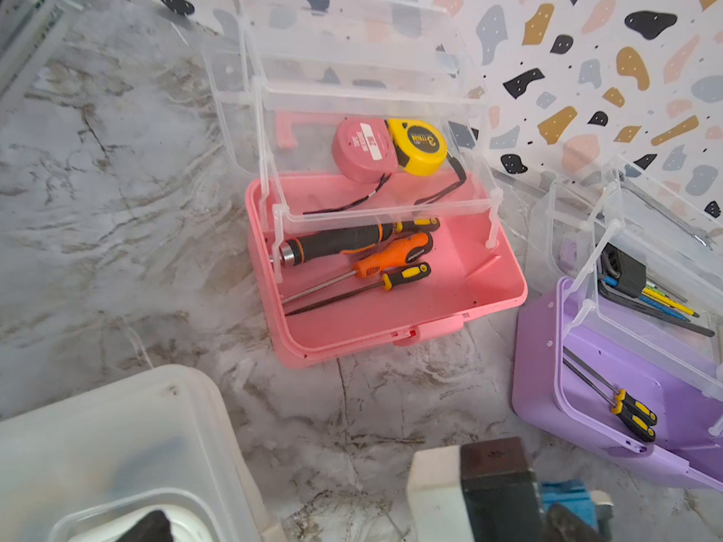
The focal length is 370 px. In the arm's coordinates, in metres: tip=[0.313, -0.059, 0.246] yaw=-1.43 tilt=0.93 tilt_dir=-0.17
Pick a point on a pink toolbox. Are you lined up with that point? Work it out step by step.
Pink toolbox: pixel (475, 285)
Where the gripper would land if it went straight down: (246, 499)
Gap right in the picture ≈ 0.245 m
Gap up in the picture ≈ 0.219 m
Picture right, in the arm's axes = (cos(yaw), sin(yaw)) = (cos(-1.43), sin(-1.43)) = (0.140, -0.990)
Picture up, in the arm's axes = (-sin(yaw), cos(yaw)) = (0.990, 0.140)
Move = gap right × picture right + gap up × picture up = 0.245 × (0.140, -0.990) + 0.219 × (0.990, 0.140) = (0.251, -0.212) m
Target = tip + move = (0.313, -0.059) + (0.251, -0.212) = (0.564, -0.271) m
Distance to move = √(0.251² + (-0.212)²) = 0.329 m
Lined up (within 0.02 m)? 0.329 ≥ 0.02, so no
